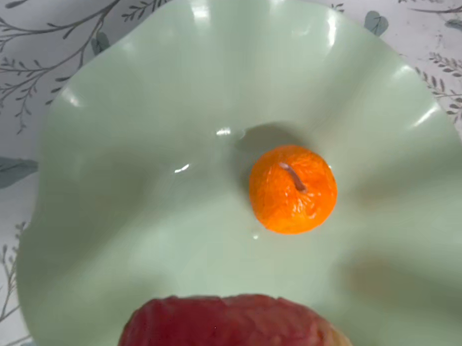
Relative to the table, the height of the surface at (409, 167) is 45mm.
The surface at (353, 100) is 40mm above the table.
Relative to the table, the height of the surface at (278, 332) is 129mm.
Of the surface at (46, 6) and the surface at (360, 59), the surface at (360, 59) is higher.
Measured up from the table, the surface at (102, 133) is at 47mm.
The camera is 214mm above the table.
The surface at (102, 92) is 56mm above the table.
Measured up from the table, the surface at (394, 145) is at 41mm.
